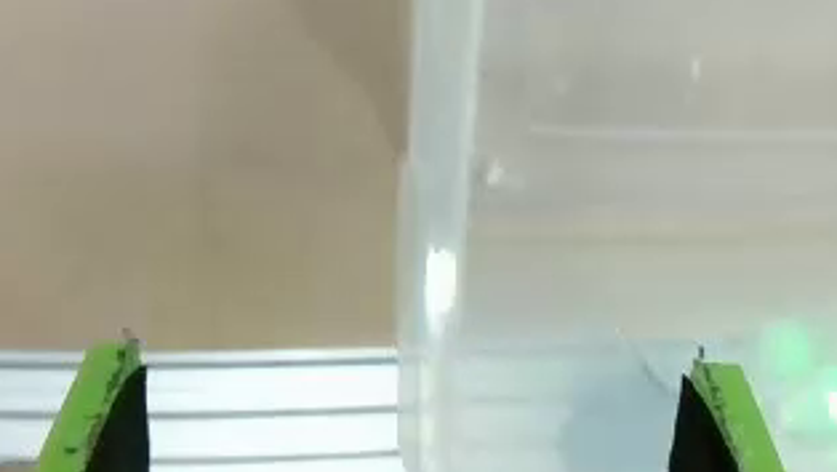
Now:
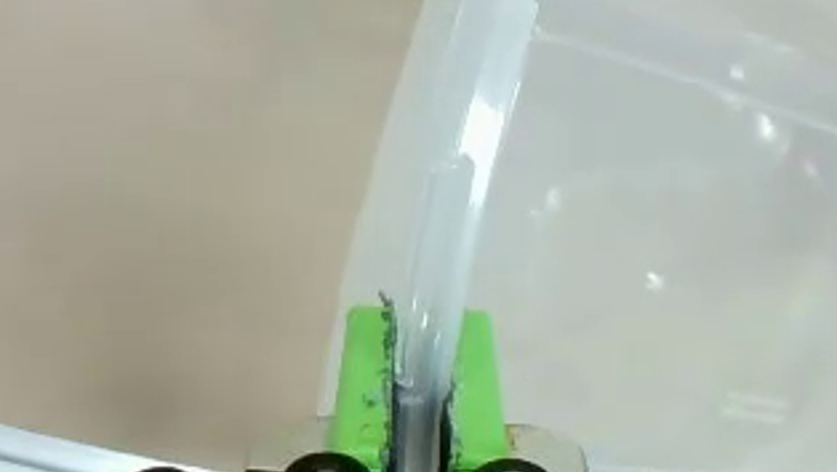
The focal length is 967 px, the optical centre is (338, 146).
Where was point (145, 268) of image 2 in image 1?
out of view
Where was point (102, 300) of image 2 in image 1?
out of view
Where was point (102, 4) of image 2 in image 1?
out of view
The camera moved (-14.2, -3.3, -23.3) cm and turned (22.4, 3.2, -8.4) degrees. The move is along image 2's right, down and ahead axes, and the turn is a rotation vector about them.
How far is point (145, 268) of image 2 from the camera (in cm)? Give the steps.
Match in image 1: out of view, so can't triangulate
Depth ≈ 39.0 cm
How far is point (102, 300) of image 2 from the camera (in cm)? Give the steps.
Match in image 1: out of view, so can't triangulate
Depth ≈ 38.6 cm
